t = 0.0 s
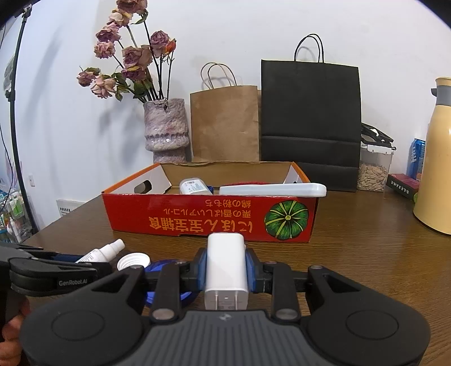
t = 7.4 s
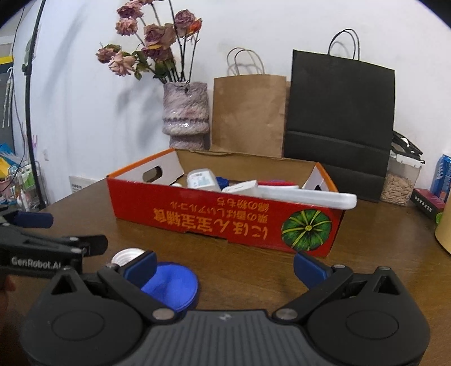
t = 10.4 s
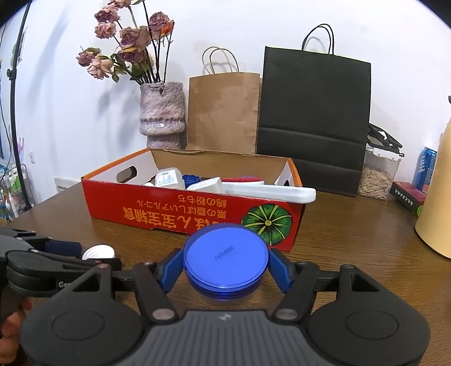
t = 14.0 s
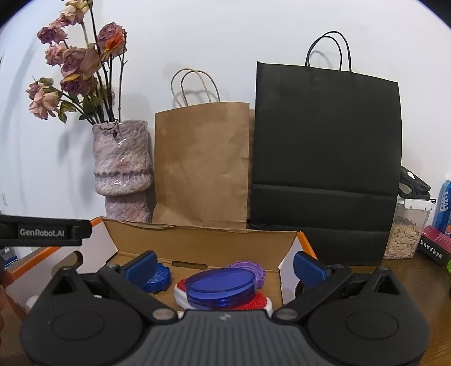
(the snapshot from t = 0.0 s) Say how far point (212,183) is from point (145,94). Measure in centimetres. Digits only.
33.3
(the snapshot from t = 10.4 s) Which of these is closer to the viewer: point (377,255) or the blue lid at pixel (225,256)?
blue lid at pixel (225,256)
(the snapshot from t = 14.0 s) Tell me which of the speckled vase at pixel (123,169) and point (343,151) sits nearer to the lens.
point (343,151)
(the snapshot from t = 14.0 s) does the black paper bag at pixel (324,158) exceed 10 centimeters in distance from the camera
Yes.
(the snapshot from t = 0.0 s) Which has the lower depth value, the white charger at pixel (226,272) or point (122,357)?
point (122,357)
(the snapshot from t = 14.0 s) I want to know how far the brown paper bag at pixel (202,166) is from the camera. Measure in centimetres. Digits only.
37.4
